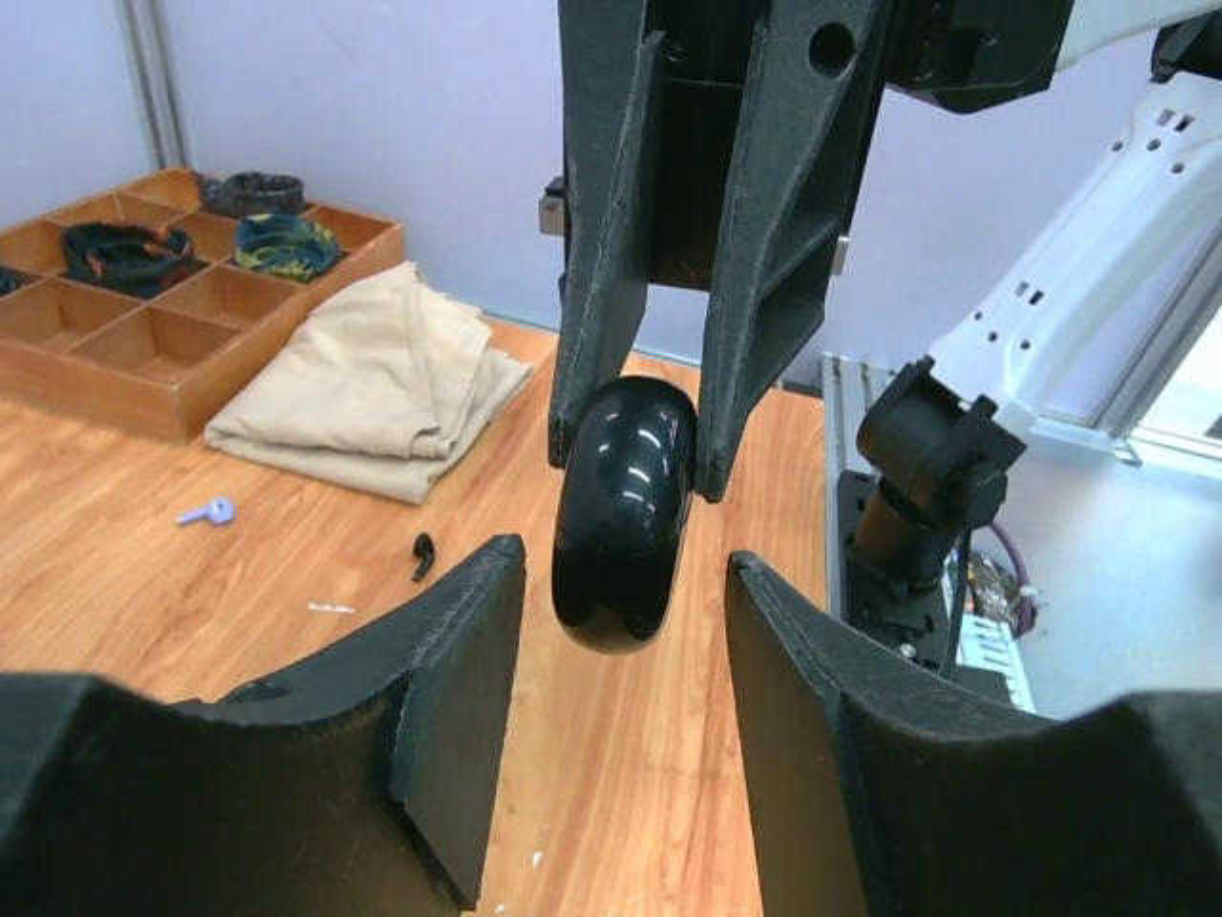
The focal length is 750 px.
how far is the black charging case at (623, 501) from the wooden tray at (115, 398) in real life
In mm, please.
529
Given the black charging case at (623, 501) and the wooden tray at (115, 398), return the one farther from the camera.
wooden tray
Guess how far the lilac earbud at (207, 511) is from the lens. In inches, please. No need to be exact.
18
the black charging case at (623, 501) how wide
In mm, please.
20
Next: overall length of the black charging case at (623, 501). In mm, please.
47
